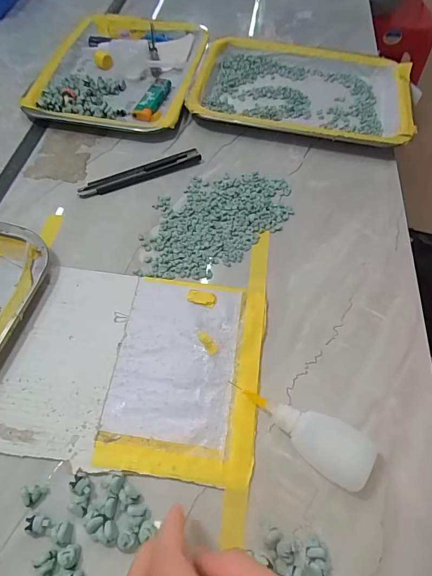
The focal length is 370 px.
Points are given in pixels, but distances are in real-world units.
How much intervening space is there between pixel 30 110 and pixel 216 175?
0.245 metres

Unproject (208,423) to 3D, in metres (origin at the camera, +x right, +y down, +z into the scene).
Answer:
(-0.005, 0.095, 0.255)

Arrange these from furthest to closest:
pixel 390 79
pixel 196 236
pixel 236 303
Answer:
pixel 390 79 > pixel 196 236 > pixel 236 303

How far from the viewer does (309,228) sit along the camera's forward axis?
1.219 feet

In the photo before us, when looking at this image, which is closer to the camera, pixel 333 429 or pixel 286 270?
pixel 333 429

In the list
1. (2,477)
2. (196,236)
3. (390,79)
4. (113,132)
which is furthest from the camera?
(390,79)

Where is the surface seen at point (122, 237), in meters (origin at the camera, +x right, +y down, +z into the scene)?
(-0.090, -0.047, 0.349)

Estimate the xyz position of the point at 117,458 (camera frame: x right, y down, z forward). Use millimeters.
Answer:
(-66, 114, 240)

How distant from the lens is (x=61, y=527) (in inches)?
8.44

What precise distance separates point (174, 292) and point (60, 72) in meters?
0.390

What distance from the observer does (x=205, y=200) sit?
38.1 cm

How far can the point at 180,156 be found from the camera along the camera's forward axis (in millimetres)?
407

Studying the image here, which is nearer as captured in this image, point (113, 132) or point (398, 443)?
point (398, 443)

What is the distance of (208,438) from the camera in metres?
0.250

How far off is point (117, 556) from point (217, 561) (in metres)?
0.071

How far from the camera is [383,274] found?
34.1 cm

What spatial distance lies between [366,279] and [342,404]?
0.121 m

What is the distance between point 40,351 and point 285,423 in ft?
0.625

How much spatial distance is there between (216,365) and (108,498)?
113 millimetres

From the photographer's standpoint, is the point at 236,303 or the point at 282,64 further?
the point at 282,64

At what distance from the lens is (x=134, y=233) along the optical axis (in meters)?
0.353

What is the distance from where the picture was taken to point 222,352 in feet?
0.933

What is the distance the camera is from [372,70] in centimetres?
54.0
